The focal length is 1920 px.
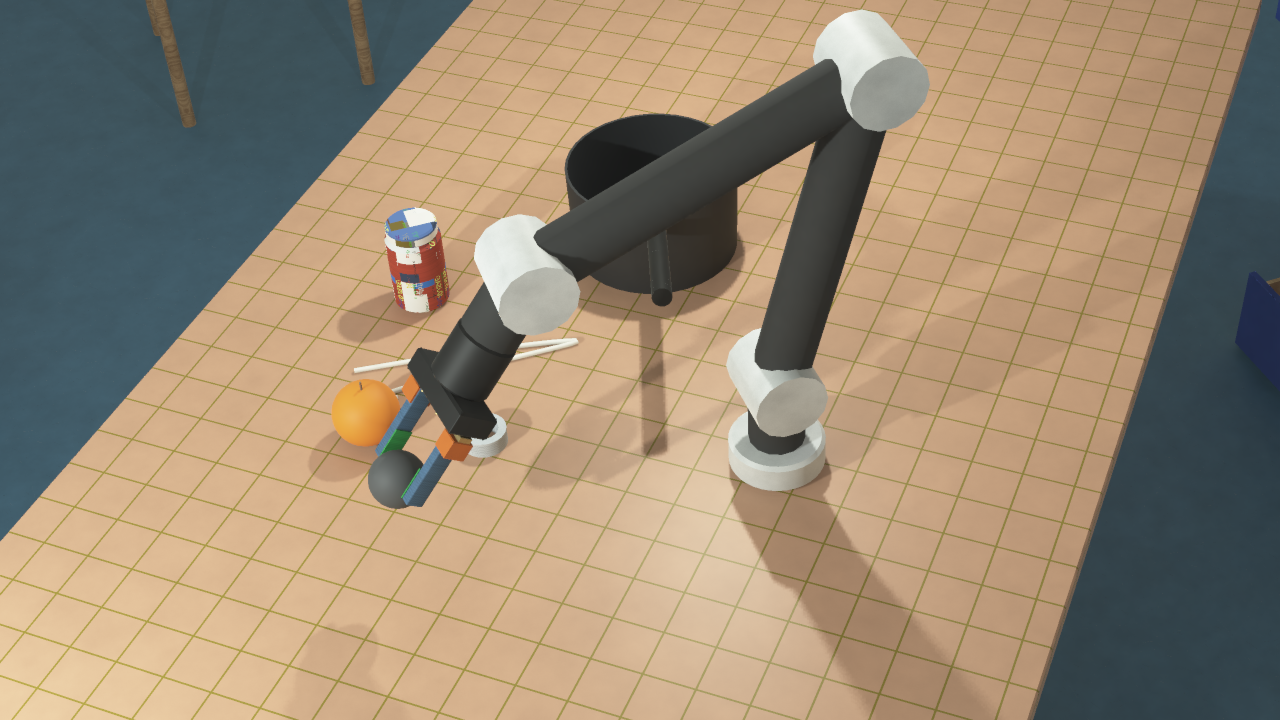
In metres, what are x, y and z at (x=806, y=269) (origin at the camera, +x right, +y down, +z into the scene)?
(0.157, -0.086, 1.813)

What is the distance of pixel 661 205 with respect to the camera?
67.29 inches

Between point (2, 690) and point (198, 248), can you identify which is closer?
point (2, 690)

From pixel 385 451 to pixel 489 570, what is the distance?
0.539ft

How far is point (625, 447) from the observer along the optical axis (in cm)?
202.5

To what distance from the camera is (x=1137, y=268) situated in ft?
7.217

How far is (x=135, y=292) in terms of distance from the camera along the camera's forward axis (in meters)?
3.547

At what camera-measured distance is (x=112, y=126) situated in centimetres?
395.8

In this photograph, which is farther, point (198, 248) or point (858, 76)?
point (198, 248)

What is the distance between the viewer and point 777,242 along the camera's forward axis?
89.35 inches

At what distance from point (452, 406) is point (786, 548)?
0.379 m

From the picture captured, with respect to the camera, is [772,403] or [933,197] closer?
[772,403]

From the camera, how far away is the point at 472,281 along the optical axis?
2244 millimetres

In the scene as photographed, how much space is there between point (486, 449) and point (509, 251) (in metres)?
0.356

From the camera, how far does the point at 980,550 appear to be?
1891 millimetres

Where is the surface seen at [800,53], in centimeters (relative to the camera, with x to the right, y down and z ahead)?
(21.5, -41.1, 256.9)

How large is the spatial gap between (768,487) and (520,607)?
11.28 inches
